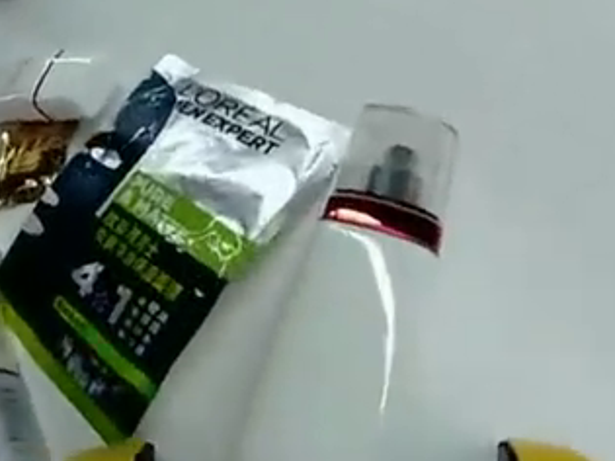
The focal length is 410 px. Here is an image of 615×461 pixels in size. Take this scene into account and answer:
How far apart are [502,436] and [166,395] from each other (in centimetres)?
11.9

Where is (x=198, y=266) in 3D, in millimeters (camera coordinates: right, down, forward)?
(-41, 13, 149)

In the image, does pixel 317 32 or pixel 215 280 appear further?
pixel 317 32

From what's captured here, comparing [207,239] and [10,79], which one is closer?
[207,239]

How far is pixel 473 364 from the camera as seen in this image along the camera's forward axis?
0.129 m

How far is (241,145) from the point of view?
6.75 inches

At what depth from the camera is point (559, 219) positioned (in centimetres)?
14.8

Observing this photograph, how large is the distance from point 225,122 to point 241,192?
3.9cm

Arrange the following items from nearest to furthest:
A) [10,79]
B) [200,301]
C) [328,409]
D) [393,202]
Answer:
[328,409], [393,202], [200,301], [10,79]

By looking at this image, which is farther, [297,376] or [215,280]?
[215,280]

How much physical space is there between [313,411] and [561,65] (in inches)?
8.64

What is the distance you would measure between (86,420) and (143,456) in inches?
2.39

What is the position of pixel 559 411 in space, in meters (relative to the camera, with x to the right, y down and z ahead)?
(0.090, 0.063, 0.117)

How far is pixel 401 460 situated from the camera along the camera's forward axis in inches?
4.63

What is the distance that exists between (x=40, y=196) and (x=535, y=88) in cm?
25.8

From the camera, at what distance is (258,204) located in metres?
0.158

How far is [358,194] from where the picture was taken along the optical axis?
0.377 feet

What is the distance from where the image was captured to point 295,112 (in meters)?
0.180

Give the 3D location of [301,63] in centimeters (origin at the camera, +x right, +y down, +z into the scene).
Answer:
(-0.4, -8.4, 19.6)

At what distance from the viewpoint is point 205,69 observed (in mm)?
201

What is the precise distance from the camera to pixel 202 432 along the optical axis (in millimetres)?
127

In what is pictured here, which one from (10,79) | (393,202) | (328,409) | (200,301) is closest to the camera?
(328,409)

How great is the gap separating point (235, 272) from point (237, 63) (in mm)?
116
